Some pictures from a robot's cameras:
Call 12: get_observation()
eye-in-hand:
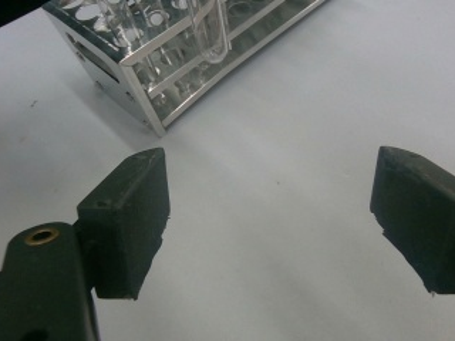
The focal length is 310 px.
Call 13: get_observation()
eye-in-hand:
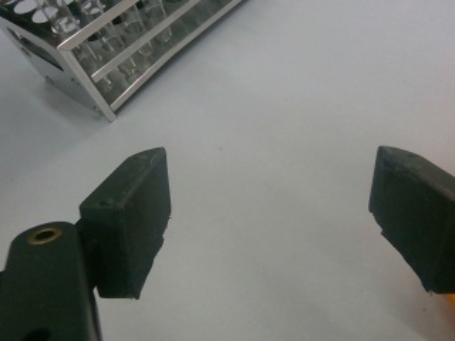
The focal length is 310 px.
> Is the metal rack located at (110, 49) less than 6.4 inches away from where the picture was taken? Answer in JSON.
{"estimate": false}
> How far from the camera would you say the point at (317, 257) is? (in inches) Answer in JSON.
{"estimate_in": 6.9}
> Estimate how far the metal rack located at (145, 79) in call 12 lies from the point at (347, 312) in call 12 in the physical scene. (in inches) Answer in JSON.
{"estimate_in": 7.3}
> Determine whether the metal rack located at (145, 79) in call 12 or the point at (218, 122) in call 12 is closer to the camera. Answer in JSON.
{"estimate": "metal rack located at (145, 79) in call 12"}
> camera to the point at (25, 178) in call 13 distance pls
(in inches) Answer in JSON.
{"estimate_in": 9.5}
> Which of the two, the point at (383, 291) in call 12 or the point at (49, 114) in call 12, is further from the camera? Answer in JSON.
{"estimate": "point at (49, 114) in call 12"}
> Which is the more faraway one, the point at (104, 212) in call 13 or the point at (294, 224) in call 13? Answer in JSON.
{"estimate": "point at (294, 224) in call 13"}
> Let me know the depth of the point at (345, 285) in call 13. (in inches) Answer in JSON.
{"estimate_in": 6.5}
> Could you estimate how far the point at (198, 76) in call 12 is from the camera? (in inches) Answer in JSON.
{"estimate_in": 9.4}
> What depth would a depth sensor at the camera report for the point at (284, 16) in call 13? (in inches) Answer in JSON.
{"estimate_in": 11.7}
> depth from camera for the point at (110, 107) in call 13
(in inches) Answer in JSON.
{"estimate_in": 9.9}
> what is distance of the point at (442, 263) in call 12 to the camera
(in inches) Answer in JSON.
{"estimate_in": 2.8}
